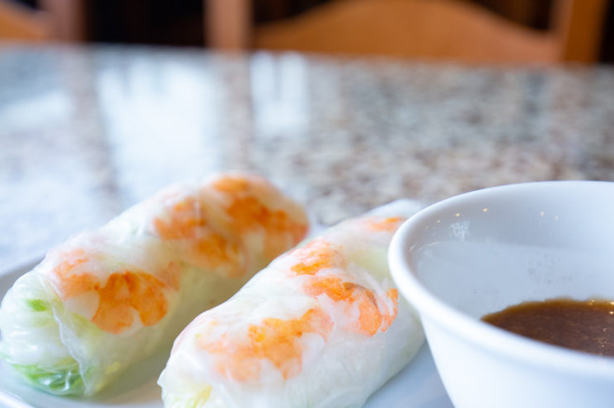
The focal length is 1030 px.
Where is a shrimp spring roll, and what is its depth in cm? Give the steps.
Location: (142, 280)
Edges: (5, 360), (283, 197)
Size in the image = sqrt((283 - 5)**2 + (360 - 197)**2) = 322 px
Actual size ~ 9.5 cm
Depth = focal length * actual size / size in the image = 1030 * 9.5 / 322 = 30.4 cm
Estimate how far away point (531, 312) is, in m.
0.28
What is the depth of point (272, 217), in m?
0.35
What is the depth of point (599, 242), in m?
0.28
